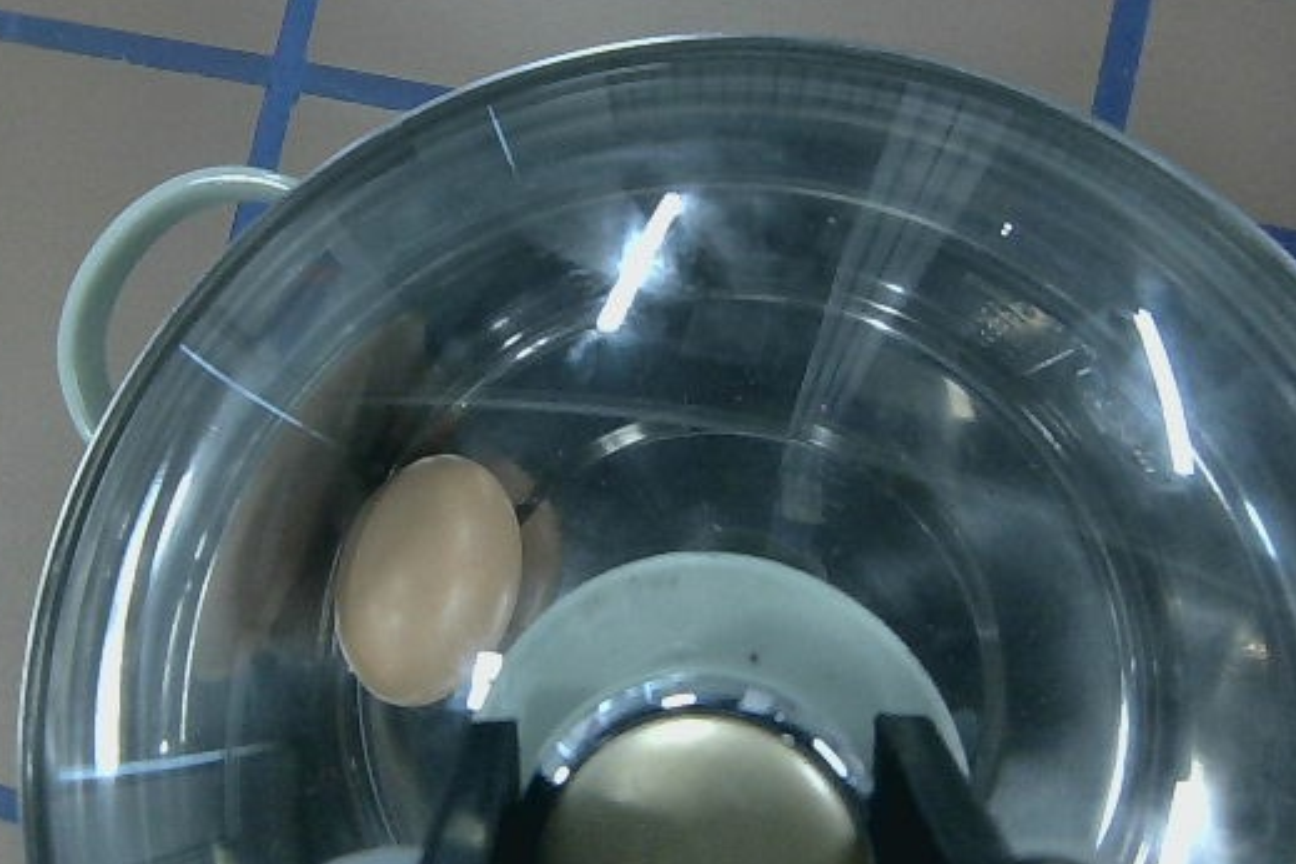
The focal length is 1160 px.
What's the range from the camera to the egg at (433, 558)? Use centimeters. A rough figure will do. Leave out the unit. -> 27
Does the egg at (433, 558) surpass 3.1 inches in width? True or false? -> False
